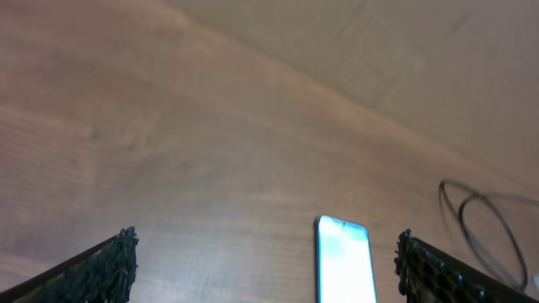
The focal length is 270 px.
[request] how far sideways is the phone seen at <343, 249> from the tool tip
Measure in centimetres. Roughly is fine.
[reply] 9 centimetres to the right, more or less.
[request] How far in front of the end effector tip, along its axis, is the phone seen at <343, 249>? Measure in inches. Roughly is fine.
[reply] 7 inches or so.
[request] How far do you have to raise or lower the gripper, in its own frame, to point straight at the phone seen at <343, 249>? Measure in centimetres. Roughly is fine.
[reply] It's 17 centimetres down.
